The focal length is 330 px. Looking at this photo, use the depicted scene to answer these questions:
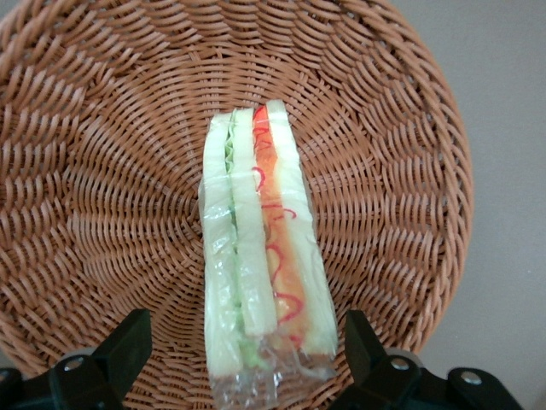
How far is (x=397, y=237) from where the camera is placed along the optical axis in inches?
8.61

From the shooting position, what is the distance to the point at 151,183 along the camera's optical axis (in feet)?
0.724

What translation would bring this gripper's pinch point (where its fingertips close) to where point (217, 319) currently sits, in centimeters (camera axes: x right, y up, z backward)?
(-1.0, 1.1, 3.9)

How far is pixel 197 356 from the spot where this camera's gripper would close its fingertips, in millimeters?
106

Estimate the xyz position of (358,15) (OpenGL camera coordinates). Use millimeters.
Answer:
(43, 101, -171)

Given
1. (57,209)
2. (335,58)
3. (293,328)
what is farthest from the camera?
(57,209)

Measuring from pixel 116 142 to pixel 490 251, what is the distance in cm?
28.0

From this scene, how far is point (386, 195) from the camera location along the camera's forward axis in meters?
0.224

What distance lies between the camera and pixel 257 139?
0.181m

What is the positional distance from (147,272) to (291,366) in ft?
0.479

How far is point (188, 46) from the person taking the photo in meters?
0.208

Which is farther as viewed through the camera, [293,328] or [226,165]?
[226,165]

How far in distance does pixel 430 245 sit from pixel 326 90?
0.117 m

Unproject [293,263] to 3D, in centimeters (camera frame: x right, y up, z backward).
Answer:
(0.7, -2.2, -13.6)

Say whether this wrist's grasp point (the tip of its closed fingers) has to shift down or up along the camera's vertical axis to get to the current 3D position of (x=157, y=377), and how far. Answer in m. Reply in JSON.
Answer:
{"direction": "down", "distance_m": 0.064}

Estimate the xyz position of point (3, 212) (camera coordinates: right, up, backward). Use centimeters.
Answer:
(-16.2, -0.2, -19.6)

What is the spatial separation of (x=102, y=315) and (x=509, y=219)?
30.4cm

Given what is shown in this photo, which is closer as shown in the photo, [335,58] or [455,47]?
[335,58]

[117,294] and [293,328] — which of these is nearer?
[293,328]

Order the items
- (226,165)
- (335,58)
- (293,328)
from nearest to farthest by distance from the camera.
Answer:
(293,328), (226,165), (335,58)

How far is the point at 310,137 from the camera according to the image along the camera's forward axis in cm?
22.1

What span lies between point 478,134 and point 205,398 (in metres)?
0.265

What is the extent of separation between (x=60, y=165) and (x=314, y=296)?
19.3 centimetres

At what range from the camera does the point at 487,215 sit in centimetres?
24.4

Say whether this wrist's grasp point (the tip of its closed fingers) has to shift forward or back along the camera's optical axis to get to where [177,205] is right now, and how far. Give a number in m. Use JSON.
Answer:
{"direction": "forward", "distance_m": 0.063}

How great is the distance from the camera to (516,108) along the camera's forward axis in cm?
23.1

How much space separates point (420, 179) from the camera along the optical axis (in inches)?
7.81
